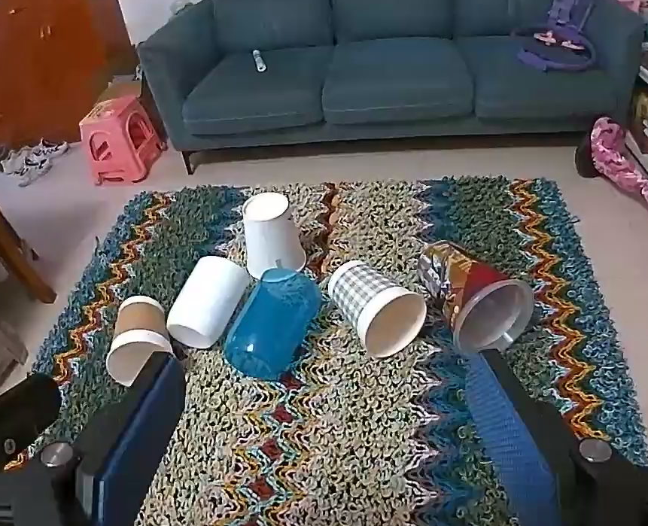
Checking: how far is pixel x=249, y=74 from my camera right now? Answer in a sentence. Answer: Pixel x=249, y=74 sits 6.1 feet from the camera.
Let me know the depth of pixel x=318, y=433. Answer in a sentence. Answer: The camera sees pixel x=318, y=433 at a depth of 1.3 feet.
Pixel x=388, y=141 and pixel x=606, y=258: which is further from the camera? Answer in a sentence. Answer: Comparing pixel x=606, y=258 and pixel x=388, y=141, the more distant object is pixel x=388, y=141.
